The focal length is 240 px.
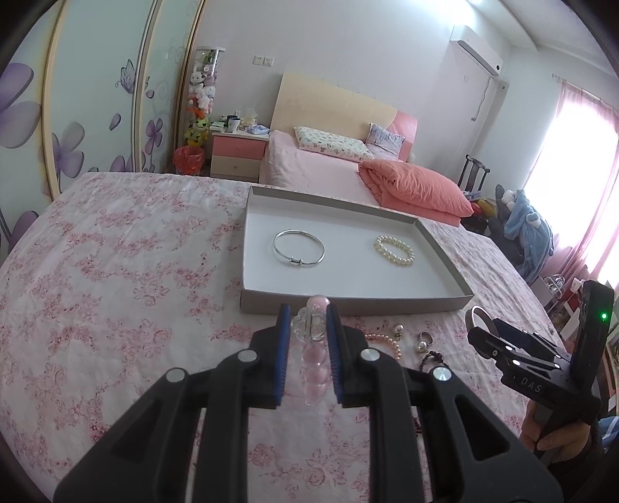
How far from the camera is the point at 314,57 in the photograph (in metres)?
1.595

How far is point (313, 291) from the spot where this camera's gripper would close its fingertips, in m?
0.135

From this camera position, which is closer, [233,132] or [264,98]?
[233,132]

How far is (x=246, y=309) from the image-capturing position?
21.4 cm

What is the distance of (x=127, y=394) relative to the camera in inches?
4.73

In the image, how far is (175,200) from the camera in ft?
1.069

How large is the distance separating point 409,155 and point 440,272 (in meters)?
2.425

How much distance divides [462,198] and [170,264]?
163.6cm

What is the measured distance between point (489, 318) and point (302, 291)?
0.228m

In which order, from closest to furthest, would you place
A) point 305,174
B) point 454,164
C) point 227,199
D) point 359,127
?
point 227,199 → point 305,174 → point 359,127 → point 454,164

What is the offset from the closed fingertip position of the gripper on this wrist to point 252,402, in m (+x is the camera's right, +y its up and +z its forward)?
(-0.017, -0.011, -0.070)

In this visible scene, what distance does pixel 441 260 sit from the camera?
14.52 inches

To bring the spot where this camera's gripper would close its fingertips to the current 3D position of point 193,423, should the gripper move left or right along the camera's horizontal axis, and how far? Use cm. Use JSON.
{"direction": "left", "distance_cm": 3.4}

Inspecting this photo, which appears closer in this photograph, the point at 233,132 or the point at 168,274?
the point at 168,274

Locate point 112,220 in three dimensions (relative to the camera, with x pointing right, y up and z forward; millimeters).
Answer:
(-281, 46, 252)

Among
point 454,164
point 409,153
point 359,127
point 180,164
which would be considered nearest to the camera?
point 180,164

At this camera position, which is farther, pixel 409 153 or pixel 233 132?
pixel 409 153

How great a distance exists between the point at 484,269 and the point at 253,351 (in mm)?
575

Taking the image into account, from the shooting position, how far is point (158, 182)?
356 millimetres

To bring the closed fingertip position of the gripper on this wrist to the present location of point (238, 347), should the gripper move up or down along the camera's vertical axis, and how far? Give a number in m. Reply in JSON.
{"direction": "down", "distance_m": 0.048}

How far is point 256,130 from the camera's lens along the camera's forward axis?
1750mm

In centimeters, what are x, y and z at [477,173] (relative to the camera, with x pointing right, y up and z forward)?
(206.1, 96.7, 225.2)

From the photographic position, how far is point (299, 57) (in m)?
1.578

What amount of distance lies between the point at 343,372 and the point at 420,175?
58.63 inches

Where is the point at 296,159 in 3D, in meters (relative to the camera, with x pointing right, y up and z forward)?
(-0.077, 0.614, 1.487)

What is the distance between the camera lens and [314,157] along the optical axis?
162.8 centimetres

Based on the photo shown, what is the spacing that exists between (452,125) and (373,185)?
6.316 ft
